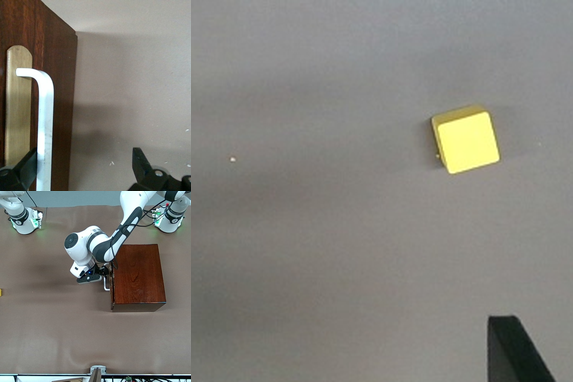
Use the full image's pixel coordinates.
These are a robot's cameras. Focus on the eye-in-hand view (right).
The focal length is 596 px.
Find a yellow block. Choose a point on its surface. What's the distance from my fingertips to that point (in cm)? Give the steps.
Where the fingertips would meet: pixel (313, 329), depth ≈ 16.4 cm
Yellow block: pixel (468, 141), depth ≈ 55.5 cm
Forward = object depth − fingertip depth = 55.5 − 16.4 = 39.1 cm
Right of the fingertips ≈ 11.8 cm
Down from the fingertips ≈ -3.3 cm
Distance = √(forward² + right² + down²) = √(39.1² + 11.8² + (-3.3)²) = 41.0 cm
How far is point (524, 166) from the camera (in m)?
0.603
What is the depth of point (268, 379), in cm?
64.5
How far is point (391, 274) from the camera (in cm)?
62.3
